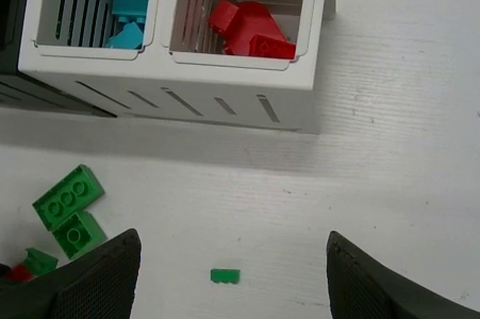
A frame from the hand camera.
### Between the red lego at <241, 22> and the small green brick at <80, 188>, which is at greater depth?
small green brick

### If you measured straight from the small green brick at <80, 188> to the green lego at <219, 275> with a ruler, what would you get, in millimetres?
155

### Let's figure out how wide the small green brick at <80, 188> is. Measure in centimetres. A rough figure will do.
3

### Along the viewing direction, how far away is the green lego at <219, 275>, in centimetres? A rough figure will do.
36

